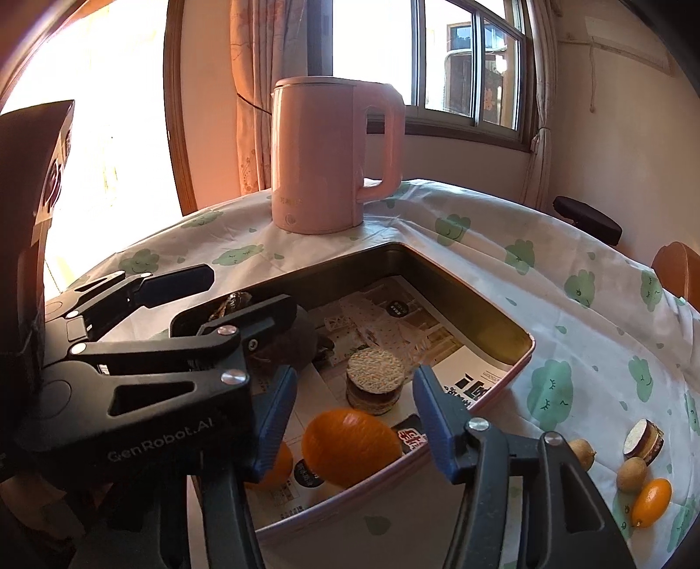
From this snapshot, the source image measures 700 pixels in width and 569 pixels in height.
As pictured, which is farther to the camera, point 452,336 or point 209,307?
point 452,336

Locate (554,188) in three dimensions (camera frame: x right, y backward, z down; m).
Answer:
(1.703, -1.652, -0.954)

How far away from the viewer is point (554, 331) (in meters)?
0.201

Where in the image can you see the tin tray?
(521, 355)

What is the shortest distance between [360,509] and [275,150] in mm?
387

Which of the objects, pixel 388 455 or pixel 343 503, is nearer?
pixel 343 503

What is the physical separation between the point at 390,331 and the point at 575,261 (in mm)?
259

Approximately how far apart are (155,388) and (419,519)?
133mm

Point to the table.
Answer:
[591, 333]

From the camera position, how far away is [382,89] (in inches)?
9.61

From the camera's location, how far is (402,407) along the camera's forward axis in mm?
155

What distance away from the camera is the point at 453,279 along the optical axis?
7.41 inches

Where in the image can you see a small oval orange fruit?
[652, 501]

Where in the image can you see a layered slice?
(643, 440)

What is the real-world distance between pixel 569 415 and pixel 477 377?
8.4 cm

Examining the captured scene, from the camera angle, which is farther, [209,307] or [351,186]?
[351,186]

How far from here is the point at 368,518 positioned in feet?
0.341

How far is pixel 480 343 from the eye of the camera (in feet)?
0.610

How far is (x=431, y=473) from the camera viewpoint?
0.122 m

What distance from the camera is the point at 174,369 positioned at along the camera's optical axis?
74mm

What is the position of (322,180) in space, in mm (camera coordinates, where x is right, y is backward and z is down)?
(-39, -315, -154)

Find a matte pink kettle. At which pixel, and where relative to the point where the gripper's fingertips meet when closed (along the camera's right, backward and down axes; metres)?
(333, 162), offset (-0.026, -0.174, -0.210)
